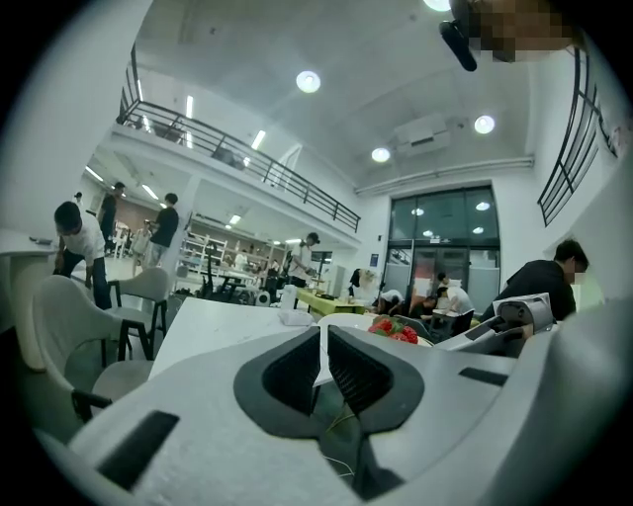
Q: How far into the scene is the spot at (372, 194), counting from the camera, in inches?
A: 219.9 in
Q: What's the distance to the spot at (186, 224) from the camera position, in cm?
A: 224.8 cm
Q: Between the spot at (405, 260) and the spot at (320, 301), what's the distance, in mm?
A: 3963 mm
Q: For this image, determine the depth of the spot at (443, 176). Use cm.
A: 368.7 cm
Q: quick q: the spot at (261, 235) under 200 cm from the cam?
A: no
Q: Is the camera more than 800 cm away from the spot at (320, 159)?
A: no
